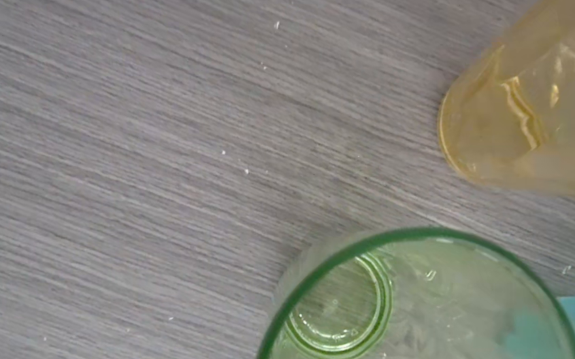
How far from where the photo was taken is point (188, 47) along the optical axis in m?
0.25

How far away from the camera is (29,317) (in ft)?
0.77

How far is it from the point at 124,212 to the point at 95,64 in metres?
0.07

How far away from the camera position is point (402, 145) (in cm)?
25.2

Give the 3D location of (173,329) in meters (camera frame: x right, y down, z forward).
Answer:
(-0.061, 0.075, 0.238)

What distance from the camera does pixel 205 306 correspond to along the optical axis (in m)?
0.24

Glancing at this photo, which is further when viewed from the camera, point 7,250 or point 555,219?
point 555,219

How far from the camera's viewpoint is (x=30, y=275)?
0.23 metres

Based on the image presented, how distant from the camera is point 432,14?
258 mm

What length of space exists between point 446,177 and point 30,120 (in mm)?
221

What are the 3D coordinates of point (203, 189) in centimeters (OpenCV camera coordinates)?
(-4.4, 0.6, 24.4)

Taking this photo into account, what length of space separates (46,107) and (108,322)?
109 millimetres

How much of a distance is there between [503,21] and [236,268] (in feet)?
0.63

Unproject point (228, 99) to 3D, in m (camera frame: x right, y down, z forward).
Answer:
(-0.030, -0.038, 0.248)

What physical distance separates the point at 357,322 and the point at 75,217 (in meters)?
0.16

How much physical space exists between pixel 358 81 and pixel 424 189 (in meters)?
0.07

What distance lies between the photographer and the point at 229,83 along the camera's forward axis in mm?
248

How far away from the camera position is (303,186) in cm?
24.7

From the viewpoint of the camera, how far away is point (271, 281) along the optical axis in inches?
9.55
